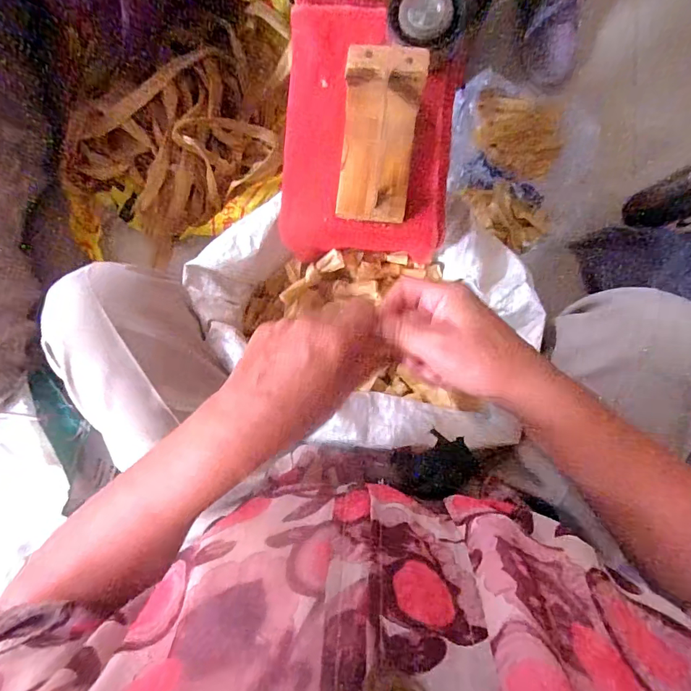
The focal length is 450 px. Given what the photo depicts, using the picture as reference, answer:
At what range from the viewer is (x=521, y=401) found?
0.905ft

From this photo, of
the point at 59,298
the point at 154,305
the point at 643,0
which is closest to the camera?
the point at 59,298

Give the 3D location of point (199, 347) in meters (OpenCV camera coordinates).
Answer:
(-0.145, 0.002, 0.443)

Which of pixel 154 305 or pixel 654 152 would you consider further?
pixel 654 152

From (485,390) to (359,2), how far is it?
35.4 cm

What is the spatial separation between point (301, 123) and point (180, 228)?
486mm

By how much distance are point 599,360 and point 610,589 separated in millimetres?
201

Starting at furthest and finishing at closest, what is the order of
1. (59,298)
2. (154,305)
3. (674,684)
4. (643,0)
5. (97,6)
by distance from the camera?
(643,0)
(97,6)
(154,305)
(59,298)
(674,684)

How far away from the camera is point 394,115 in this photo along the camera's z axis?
37.0 cm

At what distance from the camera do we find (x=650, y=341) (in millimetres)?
350

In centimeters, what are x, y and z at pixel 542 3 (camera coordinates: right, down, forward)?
(32.7, -56.8, 73.9)

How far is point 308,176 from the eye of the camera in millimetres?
406

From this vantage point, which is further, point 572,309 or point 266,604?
point 572,309

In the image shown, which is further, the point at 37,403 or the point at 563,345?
the point at 37,403

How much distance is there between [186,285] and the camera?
1.516 feet

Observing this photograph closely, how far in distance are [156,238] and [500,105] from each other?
0.651 m

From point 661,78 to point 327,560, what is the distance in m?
0.974

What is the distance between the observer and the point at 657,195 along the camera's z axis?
698 mm

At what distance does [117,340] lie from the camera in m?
0.371

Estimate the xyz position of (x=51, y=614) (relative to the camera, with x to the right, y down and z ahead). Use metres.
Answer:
(-0.170, 0.156, 0.258)

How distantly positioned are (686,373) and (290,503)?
1.024 feet

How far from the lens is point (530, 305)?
421 mm

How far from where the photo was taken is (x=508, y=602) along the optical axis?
0.652 ft
